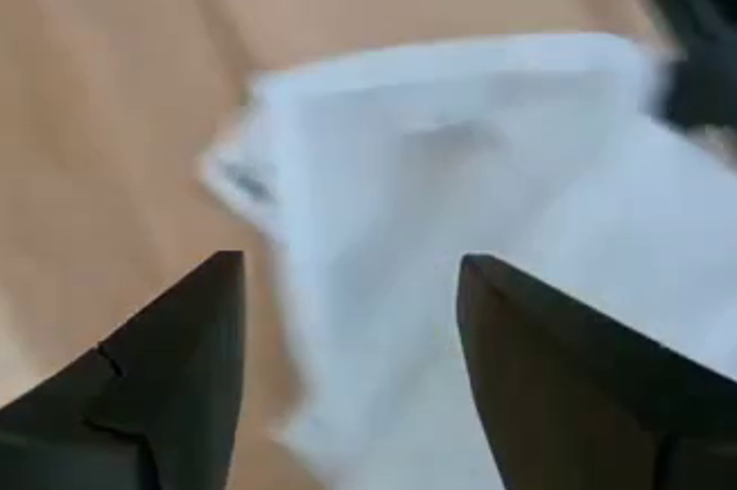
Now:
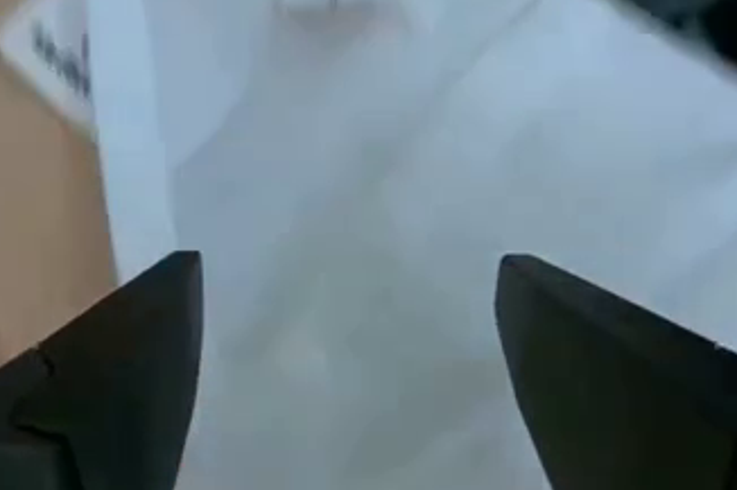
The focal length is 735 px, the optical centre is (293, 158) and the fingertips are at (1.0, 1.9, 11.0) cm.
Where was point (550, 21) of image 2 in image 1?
[622, 146]
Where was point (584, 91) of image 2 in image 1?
[655, 213]
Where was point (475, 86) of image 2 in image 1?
[564, 206]
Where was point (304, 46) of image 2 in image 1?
[430, 164]
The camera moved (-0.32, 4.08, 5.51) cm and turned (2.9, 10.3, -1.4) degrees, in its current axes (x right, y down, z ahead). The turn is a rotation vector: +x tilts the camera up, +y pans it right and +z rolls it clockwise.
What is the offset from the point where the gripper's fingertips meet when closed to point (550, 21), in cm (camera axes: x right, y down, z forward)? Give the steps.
Same point in image 1: (622, 146)
Lens distortion: small
Corrected for the turn = (622, 146) rotated by (-2.9, -10.3, 1.4) degrees = (474, 189)
Parallax in y = 189 - 21 = 168 px
Pixels from centre = 189 - 158 = 31 px
Depth = (focal length · move down - pixels from centre · move ahead) / parallax = (735 · 4.08 - 31 · 5.51) / 168 = (2998.8 - 170.81) / 168 = 2827.99 / 168 = 16.8 cm
Right of the camera = (x - centre x) · depth / focal length = (550 - 293) · 16.8 / 735 = 5.9 cm
Down from the camera = (y - centre y) · depth / focal length = (21 - 158) · 16.8 / 735 = -3.1 cm
Offset = (right, down, depth) - fingertips = (5.9, -3.1, 16.8) - (1.0, 1.9, 11.0) = (4.9, -5.0, 5.8) cm
Is that point where the fingertips would close? no
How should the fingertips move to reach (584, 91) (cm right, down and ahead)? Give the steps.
Same point in image 1: (655, 213)
Lens distortion: small
Corrected for the turn = (655, 213) rotated by (-2.9, -10.3, 1.4) degrees = (502, 252)
Parallax in y = 252 - 91 = 161 px
Pixels from centre = 252 - 158 = 94 px
Depth = (focal length · move down - pixels from centre · move ahead) / parallax = (735 · 4.08 - 94 · 5.51) / 161 = (2998.8 - 517.94) / 161 = 2480.86 / 161 = 15.4 cm
Right of the camera = (x - centre x) · depth / focal length = (584 - 293) · 15.4 / 735 = 6.1 cm
Down from the camera = (y - centre y) · depth / focal length = (91 - 158) · 15.4 / 735 = -1.4 cm
Offset = (right, down, depth) - fingertips = (6.1, -1.4, 15.4) - (1.0, 1.9, 11.0) = (5.1, -3.3, 4.4) cm
Is that point where the fingertips would close? no
